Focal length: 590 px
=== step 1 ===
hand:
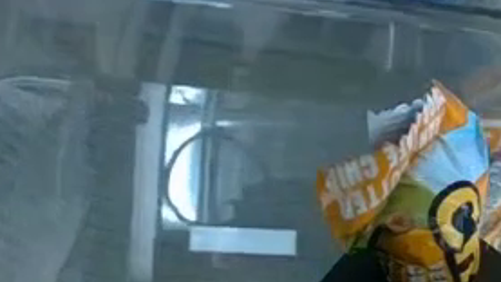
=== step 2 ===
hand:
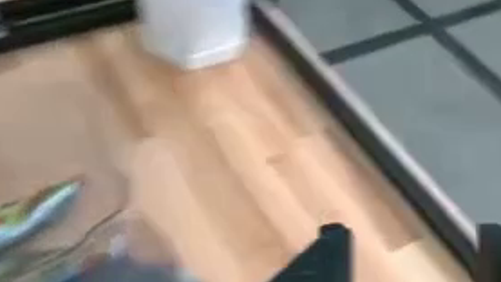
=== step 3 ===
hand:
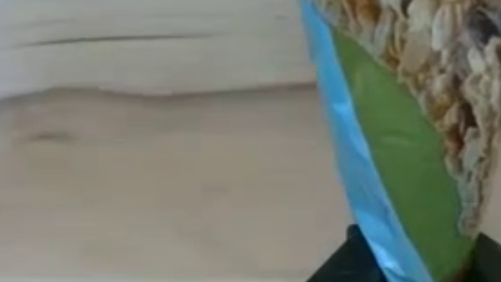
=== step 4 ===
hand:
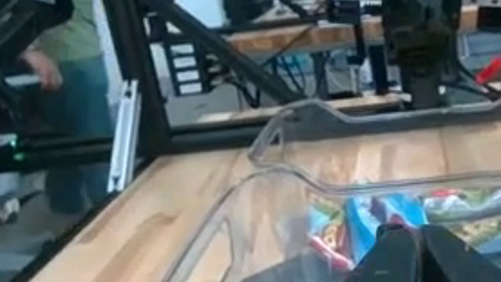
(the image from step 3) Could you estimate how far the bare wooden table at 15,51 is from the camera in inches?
6.4 inches
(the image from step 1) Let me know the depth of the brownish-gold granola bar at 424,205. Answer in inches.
3.2 inches
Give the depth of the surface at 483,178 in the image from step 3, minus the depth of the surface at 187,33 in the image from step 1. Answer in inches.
-6.1 inches
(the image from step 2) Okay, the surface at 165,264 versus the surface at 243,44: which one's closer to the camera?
The surface at 165,264
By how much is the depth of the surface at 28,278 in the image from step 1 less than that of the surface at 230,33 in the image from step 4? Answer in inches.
66.3 inches
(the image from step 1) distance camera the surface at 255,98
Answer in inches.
9.0 inches
